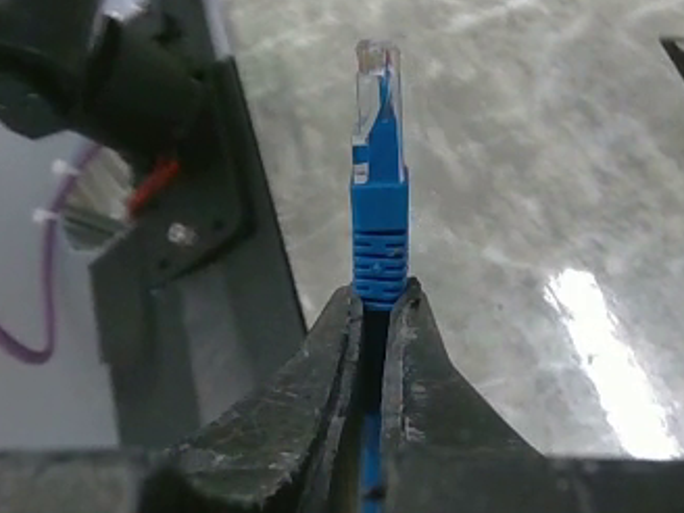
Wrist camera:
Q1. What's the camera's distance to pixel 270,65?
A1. ~0.444 meters.

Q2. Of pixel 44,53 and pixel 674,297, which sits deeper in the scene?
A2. Pixel 44,53.

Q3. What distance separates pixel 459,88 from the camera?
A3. ~0.357 meters.

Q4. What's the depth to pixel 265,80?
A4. ~0.443 meters.

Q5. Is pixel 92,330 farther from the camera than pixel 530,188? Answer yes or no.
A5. Yes.

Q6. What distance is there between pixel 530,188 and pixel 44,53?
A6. ~0.211 meters.

